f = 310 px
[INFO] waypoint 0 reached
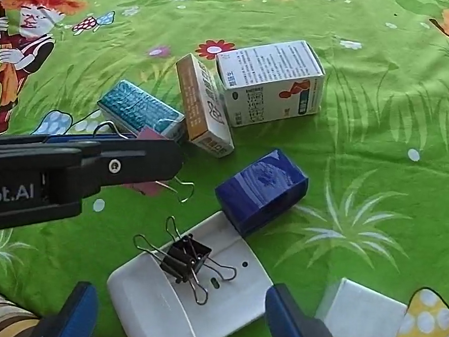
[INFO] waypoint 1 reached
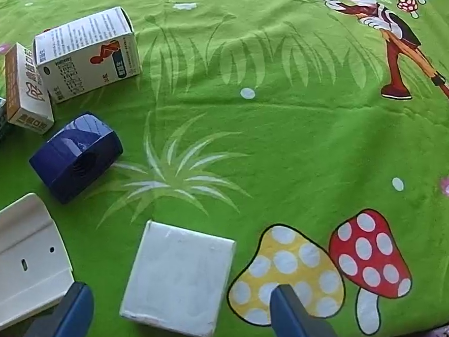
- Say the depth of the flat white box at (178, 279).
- 5.0 inches.
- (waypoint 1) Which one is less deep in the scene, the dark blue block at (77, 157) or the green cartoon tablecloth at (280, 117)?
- The dark blue block.
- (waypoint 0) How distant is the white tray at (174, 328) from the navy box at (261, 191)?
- 3.4 inches.
